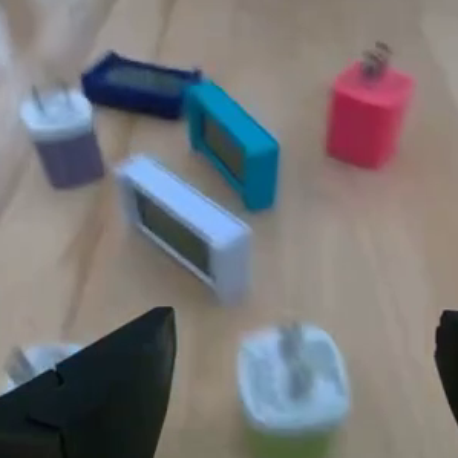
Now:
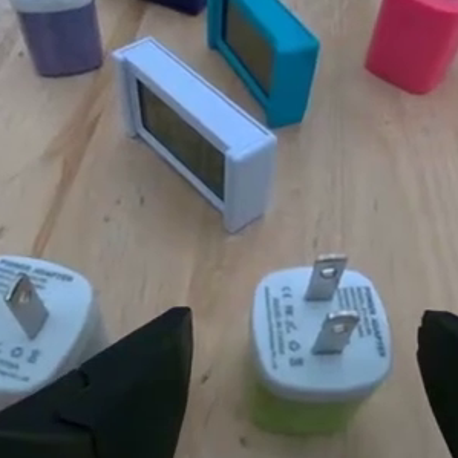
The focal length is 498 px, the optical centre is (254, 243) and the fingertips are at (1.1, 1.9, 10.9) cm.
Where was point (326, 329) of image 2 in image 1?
[297, 376]
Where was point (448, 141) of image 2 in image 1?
[399, 210]
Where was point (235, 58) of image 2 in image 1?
[214, 156]
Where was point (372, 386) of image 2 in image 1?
[339, 420]
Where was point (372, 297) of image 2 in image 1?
[331, 349]
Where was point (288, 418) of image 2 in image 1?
[275, 453]
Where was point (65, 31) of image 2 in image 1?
[72, 151]
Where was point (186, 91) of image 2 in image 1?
[173, 195]
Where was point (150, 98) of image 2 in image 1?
[146, 203]
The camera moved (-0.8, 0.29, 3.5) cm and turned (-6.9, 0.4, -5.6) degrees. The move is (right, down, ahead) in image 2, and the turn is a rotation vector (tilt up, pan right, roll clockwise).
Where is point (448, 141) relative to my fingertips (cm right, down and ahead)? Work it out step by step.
In image 1: (399, 210)
Lens distortion: small
Corrected for the turn = (399, 210) rotated by (6.9, -0.4, 5.6) degrees = (403, 164)
Shift in x = 403 - 448 = -45 px
Pixels from centre = 403 - 254 = 149 px
Depth = (focal length * move right - pixels from centre * move ahead) / shift = (498 * (-0.8) - 149 * 3.5) / (-45) = (-398.4 - 521.5) / (-45) = -919.9 / (-45) = 20.4 cm
Right of the camera = (x - centre x) * depth / focal length = (448 - 254) * 20.4 / 498 = 7.9 cm
Down from the camera = (y - centre y) * depth / focal length = (141 - 243) * 20.4 / 498 = -4.2 cm
From the fingertips = (right, down, depth) - fingertips = (7.9, -4.2, 20.4) - (1.1, 1.9, 10.9) = (6.8, -6.1, 9.5) cm
Between the fingers? no
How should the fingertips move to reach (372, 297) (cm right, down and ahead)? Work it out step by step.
In image 1: (331, 349)
Lens distortion: small
Corrected for the turn = (331, 349) rotated by (6.9, -0.4, 5.6) degrees = (318, 294)
Shift in x = 318 - 372 = -54 px
Pixels from centre = 318 - 254 = 64 px
Depth = (focal length * move right - pixels from centre * move ahead) / shift = (498 * (-0.8) - 64 * 3.5) / (-54) = (-398.4 - 224) / (-54) = -622.4 / (-54) = 11.5 cm
Right of the camera = (x - centre x) * depth / focal length = (372 - 254) * 11.5 / 498 = 2.7 cm
Down from the camera = (y - centre y) * depth / focal length = (297 - 243) * 11.5 / 498 = 1.2 cm
From the fingertips = (right, down, depth) - fingertips = (2.7, 1.2, 11.5) - (1.1, 1.9, 10.9) = (1.6, -0.7, 0.6) cm
Between the fingers? maybe
